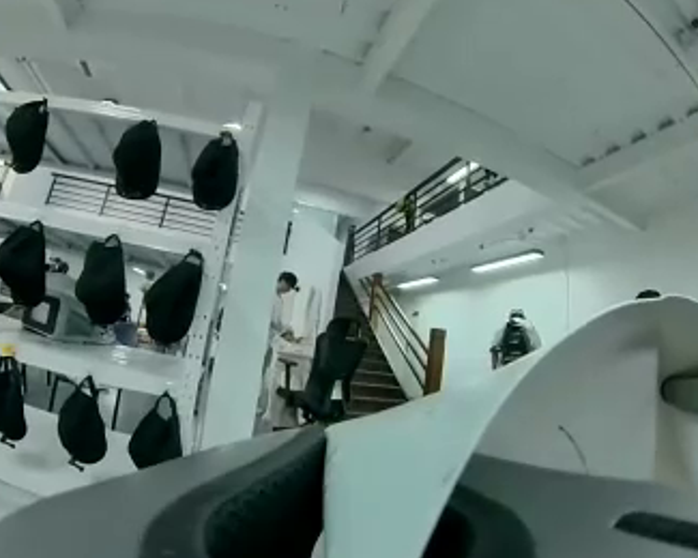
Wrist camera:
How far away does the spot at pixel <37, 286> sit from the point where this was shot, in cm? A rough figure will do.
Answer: 69 cm
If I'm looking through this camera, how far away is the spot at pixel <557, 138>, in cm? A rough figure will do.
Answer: 215 cm
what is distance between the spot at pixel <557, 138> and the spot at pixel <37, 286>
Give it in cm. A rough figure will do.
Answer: 307 cm
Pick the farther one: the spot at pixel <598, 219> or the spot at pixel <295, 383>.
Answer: the spot at pixel <598, 219>
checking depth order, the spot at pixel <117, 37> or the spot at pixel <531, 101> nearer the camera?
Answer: the spot at pixel <117, 37>
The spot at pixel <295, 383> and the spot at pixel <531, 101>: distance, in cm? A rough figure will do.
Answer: 275 cm
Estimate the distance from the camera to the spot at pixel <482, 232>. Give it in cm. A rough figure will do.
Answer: 369 cm
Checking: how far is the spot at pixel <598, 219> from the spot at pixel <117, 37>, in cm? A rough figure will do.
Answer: 464 cm
